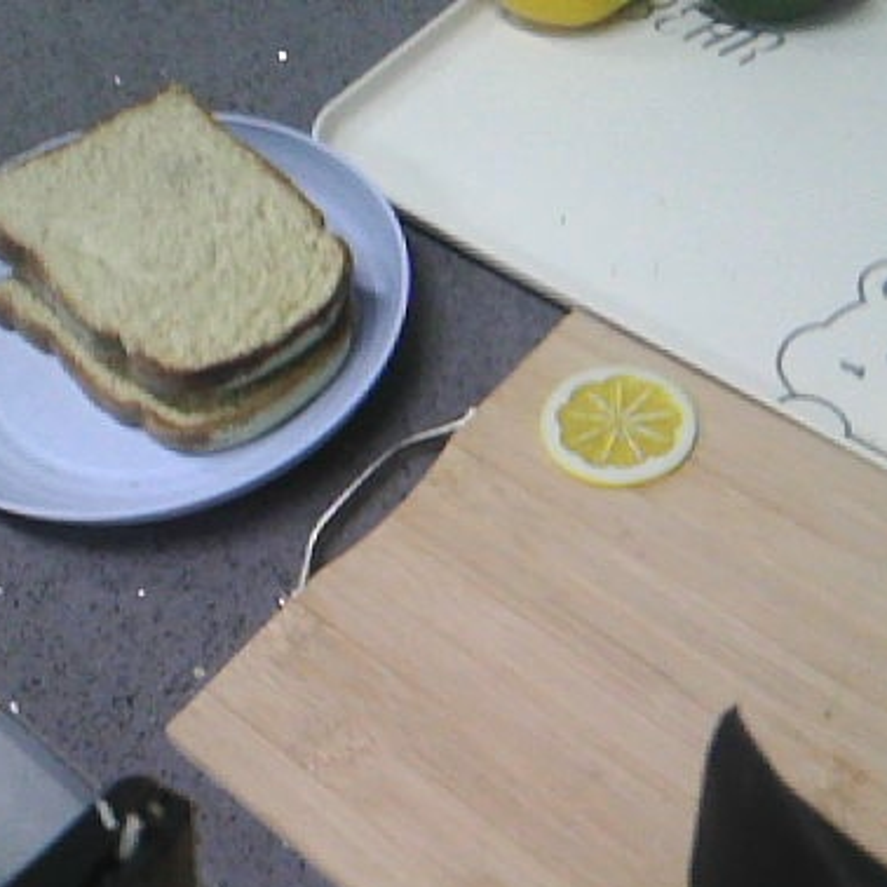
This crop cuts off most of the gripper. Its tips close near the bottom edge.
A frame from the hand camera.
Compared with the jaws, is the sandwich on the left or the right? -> Left
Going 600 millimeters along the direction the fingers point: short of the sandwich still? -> Nope
